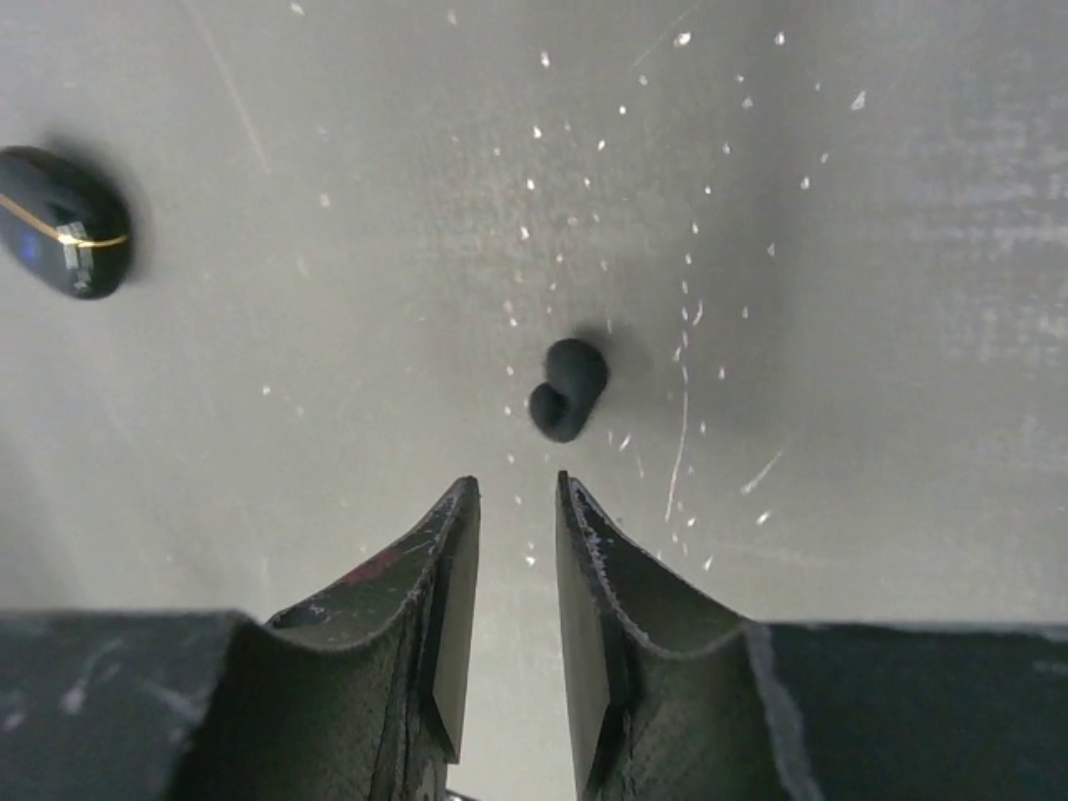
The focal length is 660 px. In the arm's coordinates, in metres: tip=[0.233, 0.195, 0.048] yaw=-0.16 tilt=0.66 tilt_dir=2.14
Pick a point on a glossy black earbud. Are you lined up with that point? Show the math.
Glossy black earbud: pixel (576, 367)
Going straight down, the gripper lands at: (574, 440)
Error right in the picture ~ 0.001 m
Error up in the picture ~ 0.021 m
Picture right, in the arm's axes = (cos(yaw), sin(yaw)) = (cos(-0.16), sin(-0.16)) = (0.987, -0.159)
Picture up, in the arm's axes = (-sin(yaw), cos(yaw)) = (0.159, 0.987)
Move = error right * picture right + error up * picture up = 0.001 * (0.987, -0.159) + 0.021 * (0.159, 0.987) = (0.004, 0.021) m
New position = tip + move = (0.233, 0.195) + (0.004, 0.021) = (0.237, 0.216) m
Length of the move = sqrt(0.004**2 + 0.021**2) = 0.021 m
Lined up (within 0.02 m)? 0.021 >= 0.02, so no
